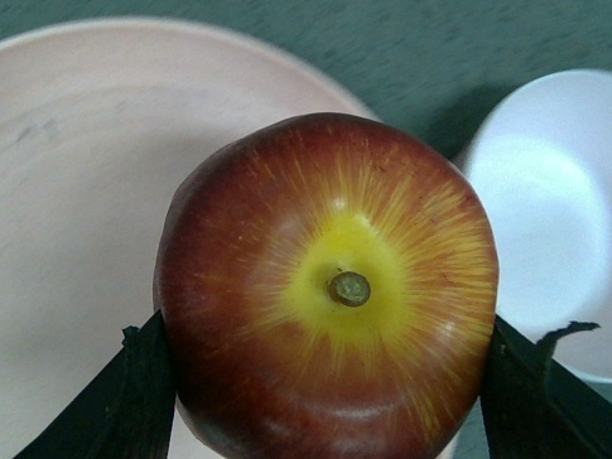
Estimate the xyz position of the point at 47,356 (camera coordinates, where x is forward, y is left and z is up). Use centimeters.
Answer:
(17.0, 9.1, -4.5)

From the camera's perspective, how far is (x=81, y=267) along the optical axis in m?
0.179

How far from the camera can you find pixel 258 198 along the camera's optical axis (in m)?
0.091

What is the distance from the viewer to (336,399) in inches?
3.34

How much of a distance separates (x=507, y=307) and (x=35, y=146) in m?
0.204

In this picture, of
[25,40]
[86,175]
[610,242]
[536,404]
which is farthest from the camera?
[610,242]

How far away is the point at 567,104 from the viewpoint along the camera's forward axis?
0.220m

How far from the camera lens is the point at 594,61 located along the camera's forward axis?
0.269m

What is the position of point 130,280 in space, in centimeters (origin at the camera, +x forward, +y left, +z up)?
(18.3, 6.5, -1.9)

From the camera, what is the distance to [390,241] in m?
0.092

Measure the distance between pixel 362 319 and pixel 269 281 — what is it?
1.8 centimetres

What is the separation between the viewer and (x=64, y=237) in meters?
0.179

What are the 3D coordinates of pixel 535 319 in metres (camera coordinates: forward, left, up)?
(0.229, -0.102, -0.040)

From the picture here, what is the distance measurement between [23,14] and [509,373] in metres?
0.214

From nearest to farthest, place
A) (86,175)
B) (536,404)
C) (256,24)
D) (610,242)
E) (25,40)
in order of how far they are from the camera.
(536,404)
(25,40)
(86,175)
(256,24)
(610,242)

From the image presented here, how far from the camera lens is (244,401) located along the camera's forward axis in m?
0.085

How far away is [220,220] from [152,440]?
39mm

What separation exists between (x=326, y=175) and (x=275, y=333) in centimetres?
3.0

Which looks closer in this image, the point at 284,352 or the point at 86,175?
the point at 284,352

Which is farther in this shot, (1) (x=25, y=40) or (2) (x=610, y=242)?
(2) (x=610, y=242)

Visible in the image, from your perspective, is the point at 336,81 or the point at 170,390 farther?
the point at 336,81

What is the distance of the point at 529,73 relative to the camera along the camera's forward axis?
25.6 centimetres

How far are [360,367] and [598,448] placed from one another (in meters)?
0.035
